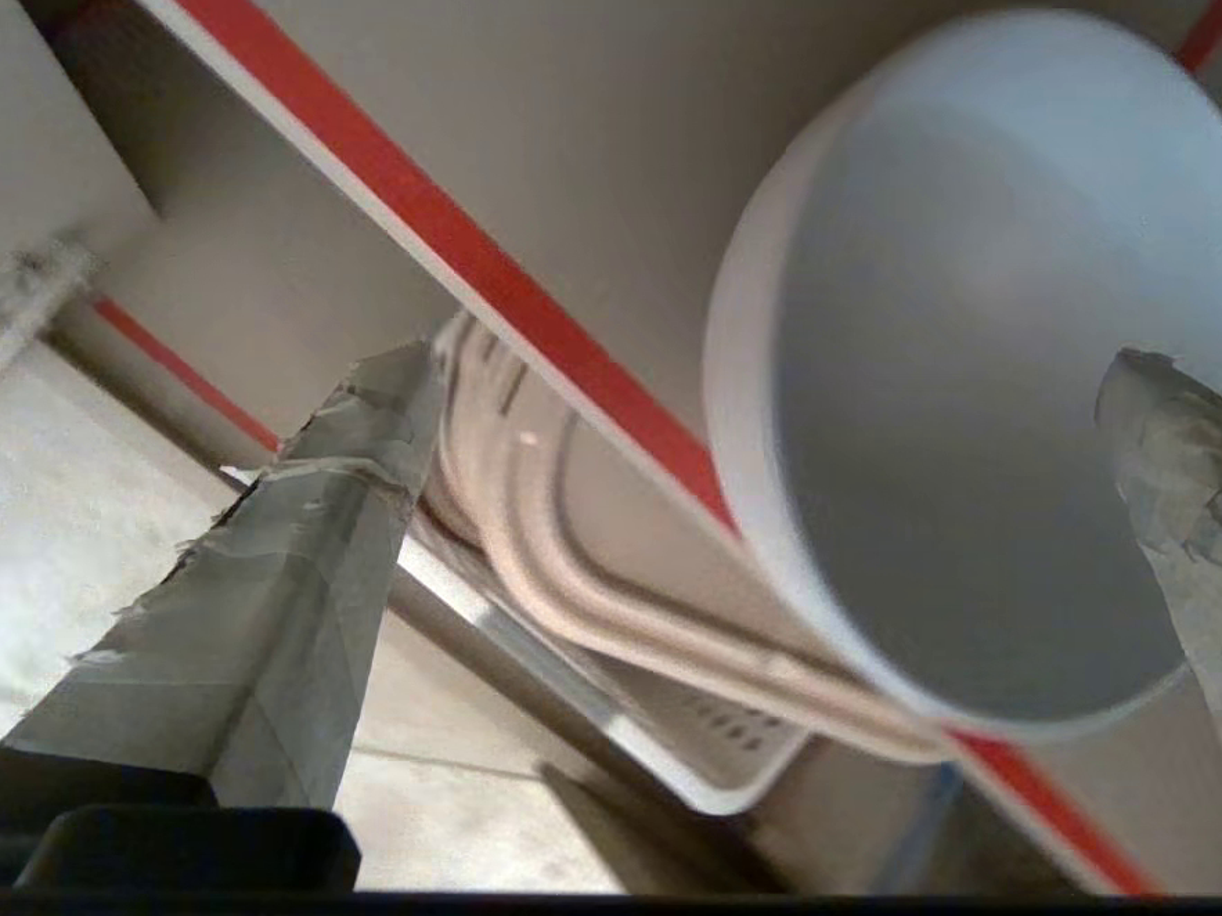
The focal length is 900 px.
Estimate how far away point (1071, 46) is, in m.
0.15
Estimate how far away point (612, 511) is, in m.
0.28
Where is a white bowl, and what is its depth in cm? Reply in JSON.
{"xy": [1008, 222], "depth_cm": 18.0}
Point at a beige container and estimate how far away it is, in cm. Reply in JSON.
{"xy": [615, 572], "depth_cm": 28.7}
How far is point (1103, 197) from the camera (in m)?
0.17
